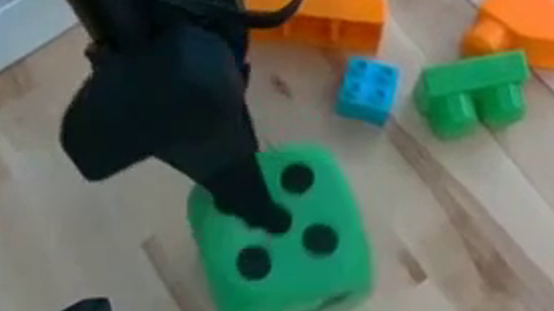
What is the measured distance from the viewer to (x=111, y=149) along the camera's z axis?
221mm

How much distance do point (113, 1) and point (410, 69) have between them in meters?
0.230

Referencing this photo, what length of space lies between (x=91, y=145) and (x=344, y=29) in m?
0.243

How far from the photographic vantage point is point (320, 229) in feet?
1.005

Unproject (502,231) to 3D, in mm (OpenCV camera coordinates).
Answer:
(135, 46, 385)

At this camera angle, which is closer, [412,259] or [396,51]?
[412,259]

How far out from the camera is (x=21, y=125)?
422 millimetres

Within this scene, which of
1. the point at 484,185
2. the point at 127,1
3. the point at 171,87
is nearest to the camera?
the point at 171,87

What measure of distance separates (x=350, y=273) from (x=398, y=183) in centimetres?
11.4

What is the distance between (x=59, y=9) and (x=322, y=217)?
0.232 m

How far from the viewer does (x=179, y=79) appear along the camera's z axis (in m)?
0.213

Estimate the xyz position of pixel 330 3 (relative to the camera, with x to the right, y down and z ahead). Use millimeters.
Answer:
(34, -94, 418)

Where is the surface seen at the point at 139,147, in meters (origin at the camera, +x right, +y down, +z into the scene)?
(-0.046, -0.002, 0.222)

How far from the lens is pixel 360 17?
41.3 cm

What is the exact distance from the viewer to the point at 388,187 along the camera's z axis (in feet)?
1.307

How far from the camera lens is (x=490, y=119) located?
40.1 centimetres

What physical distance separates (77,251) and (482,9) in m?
0.290

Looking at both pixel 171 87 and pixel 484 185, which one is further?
pixel 484 185

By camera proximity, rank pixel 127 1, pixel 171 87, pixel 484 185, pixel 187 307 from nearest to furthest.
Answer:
pixel 171 87
pixel 127 1
pixel 187 307
pixel 484 185

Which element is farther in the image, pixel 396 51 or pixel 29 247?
pixel 396 51

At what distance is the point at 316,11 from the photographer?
41.6 centimetres

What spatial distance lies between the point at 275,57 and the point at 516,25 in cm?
15.3

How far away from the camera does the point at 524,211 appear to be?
39.0 cm
